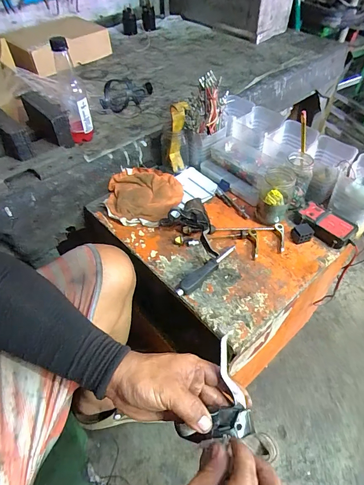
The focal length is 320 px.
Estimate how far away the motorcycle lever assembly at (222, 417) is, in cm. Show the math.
Edges: (225, 334), (225, 438)
Physical span ≈ 12.1 cm
Span in pixels = 438 − 334 = 104 px
Distance = focal length × physical span ÷ span in pixels = 320 × 12.1 ÷ 104 = 37.2 cm
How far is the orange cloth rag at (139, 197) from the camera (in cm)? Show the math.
Edges: (105, 200), (182, 200)
Physical span ≈ 16.6 cm
Span in pixels = 182 − 105 = 77 px
Distance = focal length × physical span ÷ span in pixels = 320 × 16.6 ÷ 77 = 69.0 cm
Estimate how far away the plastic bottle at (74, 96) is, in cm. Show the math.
Edges: (59, 36), (85, 141)
Physical span ≈ 22.3 cm
Span in pixels = √((85 − 59)² + (141 − 36)²) = 108 px
Distance = focal length × physical span ÷ span in pixels = 320 × 22.3 ÷ 108 = 66.1 cm
